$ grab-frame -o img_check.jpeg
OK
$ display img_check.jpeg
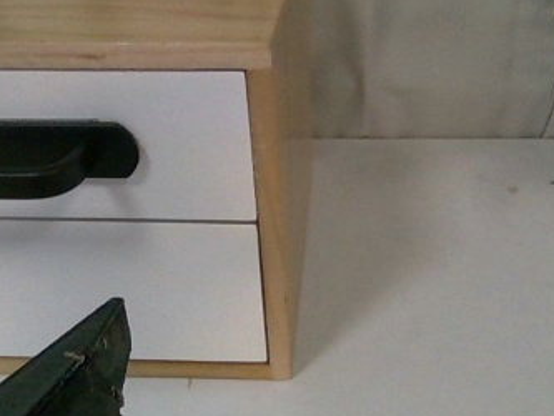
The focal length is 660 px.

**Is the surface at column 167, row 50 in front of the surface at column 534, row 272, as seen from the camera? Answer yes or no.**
yes

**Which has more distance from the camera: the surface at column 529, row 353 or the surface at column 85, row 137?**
The surface at column 529, row 353 is further.

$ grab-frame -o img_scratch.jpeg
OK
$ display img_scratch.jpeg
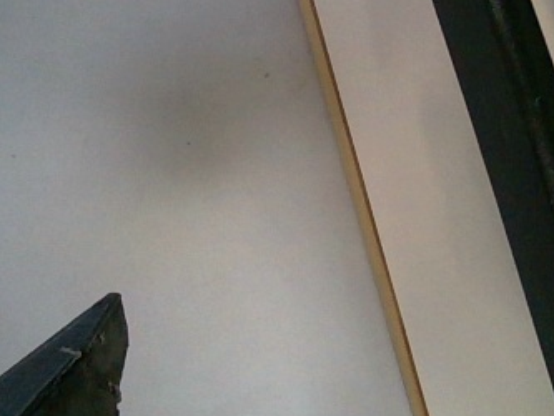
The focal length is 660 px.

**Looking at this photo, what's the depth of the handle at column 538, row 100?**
Somewhere near 81 millimetres.

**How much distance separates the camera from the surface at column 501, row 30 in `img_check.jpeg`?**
Its depth is about 566 millimetres.

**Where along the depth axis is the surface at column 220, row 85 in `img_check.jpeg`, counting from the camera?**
Looks like 290 millimetres.

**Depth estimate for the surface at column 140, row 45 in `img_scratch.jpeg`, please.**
The surface at column 140, row 45 in `img_scratch.jpeg` sits about 242 millimetres away.

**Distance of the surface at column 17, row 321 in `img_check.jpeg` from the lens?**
Estimated at 392 millimetres.

